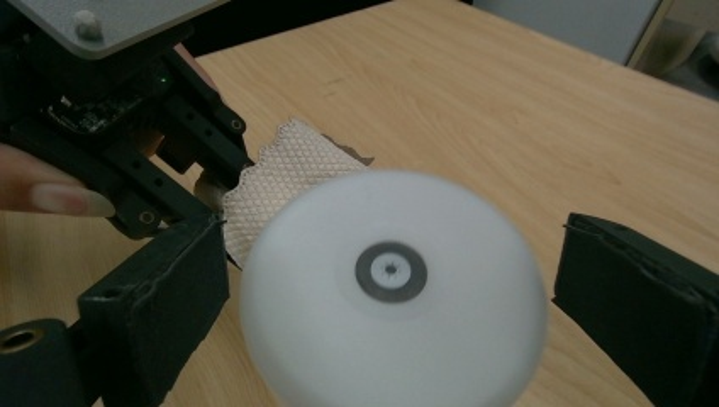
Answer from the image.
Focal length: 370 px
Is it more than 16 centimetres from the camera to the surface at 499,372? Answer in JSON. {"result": false}
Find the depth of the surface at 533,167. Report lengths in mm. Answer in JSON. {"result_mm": 302}
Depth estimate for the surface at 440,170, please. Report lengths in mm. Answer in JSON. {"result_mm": 302}
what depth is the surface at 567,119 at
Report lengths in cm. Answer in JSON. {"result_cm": 34.6}
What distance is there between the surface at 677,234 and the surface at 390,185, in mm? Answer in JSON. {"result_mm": 248}
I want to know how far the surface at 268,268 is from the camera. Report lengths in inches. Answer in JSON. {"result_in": 4.0}
